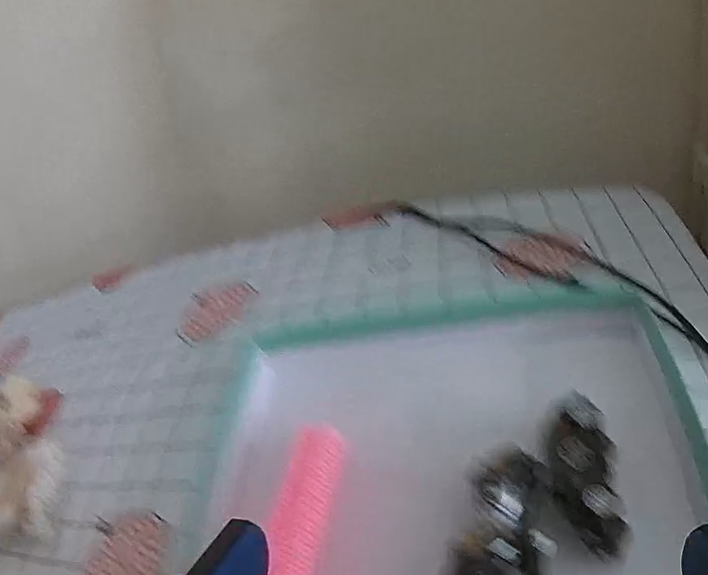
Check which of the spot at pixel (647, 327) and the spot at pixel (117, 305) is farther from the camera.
the spot at pixel (117, 305)

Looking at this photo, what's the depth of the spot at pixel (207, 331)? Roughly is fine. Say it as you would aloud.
three hundred eighty-one millimetres

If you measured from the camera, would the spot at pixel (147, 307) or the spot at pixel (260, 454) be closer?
the spot at pixel (260, 454)

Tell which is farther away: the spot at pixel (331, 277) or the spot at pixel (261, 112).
the spot at pixel (261, 112)

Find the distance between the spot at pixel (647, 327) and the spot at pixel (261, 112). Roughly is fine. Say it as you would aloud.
four hundred twenty-seven millimetres

